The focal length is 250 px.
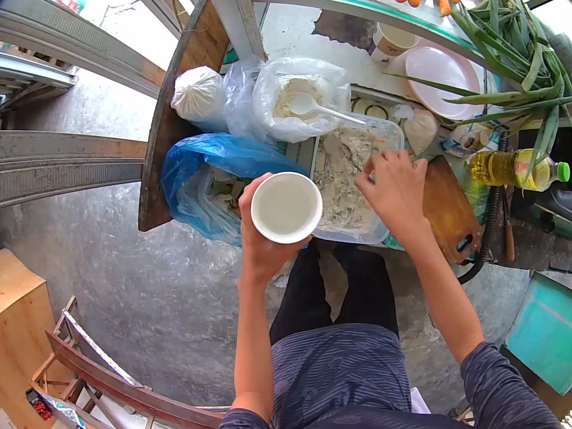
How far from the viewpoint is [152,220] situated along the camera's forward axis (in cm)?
31.5

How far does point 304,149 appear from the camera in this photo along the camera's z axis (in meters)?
0.43

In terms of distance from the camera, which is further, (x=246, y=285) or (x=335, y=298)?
(x=335, y=298)

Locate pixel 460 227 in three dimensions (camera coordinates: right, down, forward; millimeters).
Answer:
(380, 27, 452)

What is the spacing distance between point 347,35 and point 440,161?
0.31m

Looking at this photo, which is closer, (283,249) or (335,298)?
(283,249)

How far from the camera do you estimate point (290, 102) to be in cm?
36.1

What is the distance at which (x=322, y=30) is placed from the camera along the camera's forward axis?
366 millimetres

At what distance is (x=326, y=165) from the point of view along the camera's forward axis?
1.438ft

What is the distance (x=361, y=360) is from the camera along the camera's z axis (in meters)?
0.42

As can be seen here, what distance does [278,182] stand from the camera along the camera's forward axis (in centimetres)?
30.0

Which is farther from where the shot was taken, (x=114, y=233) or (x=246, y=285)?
(x=114, y=233)

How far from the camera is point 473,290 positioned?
1.48 meters

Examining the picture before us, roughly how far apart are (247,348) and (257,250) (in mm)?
155

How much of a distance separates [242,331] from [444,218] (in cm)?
44.2

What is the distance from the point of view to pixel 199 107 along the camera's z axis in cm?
27.7

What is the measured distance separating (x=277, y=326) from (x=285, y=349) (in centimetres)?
9.9

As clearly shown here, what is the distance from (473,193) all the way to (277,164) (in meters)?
0.46

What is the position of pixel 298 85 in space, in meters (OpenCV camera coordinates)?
(0.013, -0.194, 0.340)

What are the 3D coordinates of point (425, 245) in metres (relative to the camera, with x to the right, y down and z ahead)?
(0.169, 0.038, 0.271)

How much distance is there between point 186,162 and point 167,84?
4.39 inches
